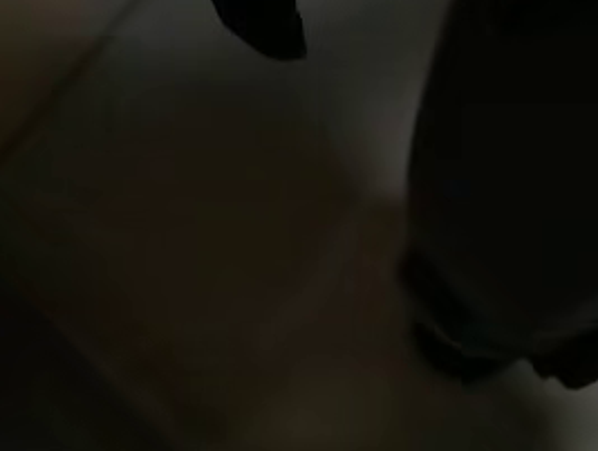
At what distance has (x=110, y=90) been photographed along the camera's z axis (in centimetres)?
62.5

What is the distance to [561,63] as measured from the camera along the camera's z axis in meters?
0.12

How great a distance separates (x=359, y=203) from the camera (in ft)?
1.90

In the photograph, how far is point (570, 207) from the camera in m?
0.14

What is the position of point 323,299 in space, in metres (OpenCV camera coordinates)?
(0.016, 0.046, 0.570)

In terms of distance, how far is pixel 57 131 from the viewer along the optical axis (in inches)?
24.61

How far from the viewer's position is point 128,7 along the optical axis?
63.8cm

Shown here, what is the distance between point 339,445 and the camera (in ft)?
1.81

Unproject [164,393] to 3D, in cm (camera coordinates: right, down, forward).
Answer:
(-8.5, 10.5, 57.4)

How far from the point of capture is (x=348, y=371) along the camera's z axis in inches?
21.99

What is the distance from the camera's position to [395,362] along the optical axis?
554 millimetres

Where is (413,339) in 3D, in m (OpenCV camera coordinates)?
(0.071, 0.070, 0.558)
